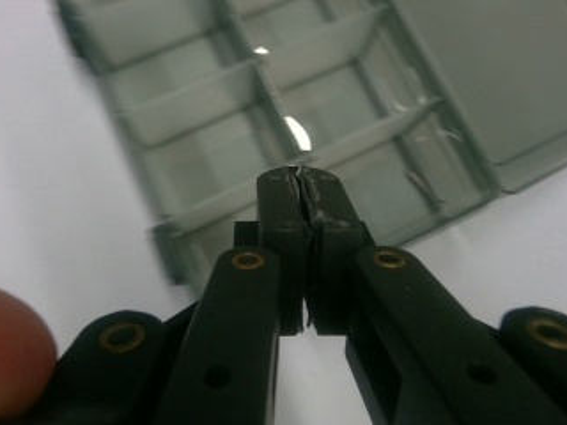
What's the distance to the surface at (323, 289) from the camera position, in millimetres? No need to be exact.
84 millimetres

In three-dimensional space, how far apart are the surface at (181, 158) and the surface at (537, 231), in millimetres? No need to be exact.
190 millimetres

Say the depth of the surface at (332, 92). In millimetres, please. No need to be exact.
210 millimetres

